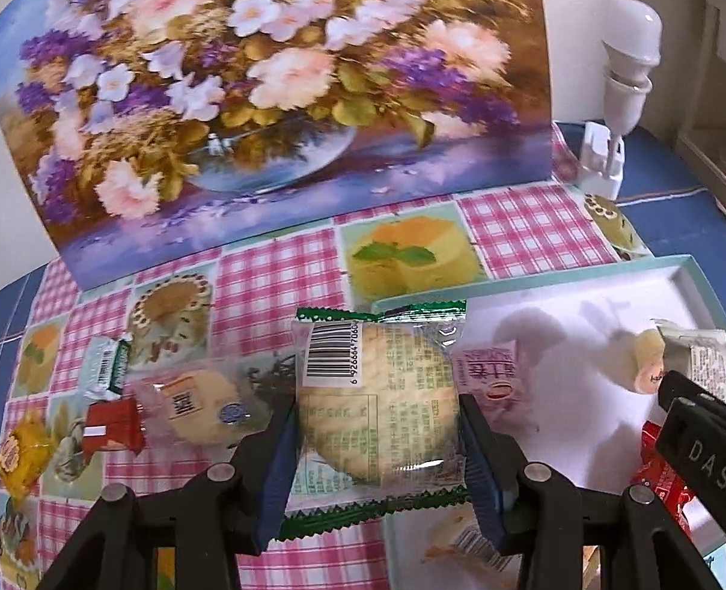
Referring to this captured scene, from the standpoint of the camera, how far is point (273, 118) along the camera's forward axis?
0.294 metres

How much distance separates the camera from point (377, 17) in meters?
0.243

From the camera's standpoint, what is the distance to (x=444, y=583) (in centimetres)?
16.6

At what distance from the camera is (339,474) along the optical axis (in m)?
0.096

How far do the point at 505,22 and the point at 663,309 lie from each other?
0.285 meters

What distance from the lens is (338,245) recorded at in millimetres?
337

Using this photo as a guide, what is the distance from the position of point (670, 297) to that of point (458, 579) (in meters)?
0.281

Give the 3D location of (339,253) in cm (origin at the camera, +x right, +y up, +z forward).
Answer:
(-2.1, 3.7, 33.0)

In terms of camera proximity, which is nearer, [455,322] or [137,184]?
[455,322]

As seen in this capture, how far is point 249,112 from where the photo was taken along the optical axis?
288mm

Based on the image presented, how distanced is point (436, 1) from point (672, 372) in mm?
316

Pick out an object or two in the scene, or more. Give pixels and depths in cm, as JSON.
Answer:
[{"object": "small round cup", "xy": [644, 364], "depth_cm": 18.7}, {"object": "checked cloth", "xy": [280, 280], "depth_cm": 32.5}]

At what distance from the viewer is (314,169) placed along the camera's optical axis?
32.7 centimetres

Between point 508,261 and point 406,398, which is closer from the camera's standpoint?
point 406,398

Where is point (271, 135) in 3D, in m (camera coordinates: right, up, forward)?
(-0.083, 0.144, 0.304)

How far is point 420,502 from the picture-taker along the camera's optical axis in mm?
96

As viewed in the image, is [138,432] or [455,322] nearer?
[455,322]

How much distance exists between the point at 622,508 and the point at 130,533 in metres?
0.106
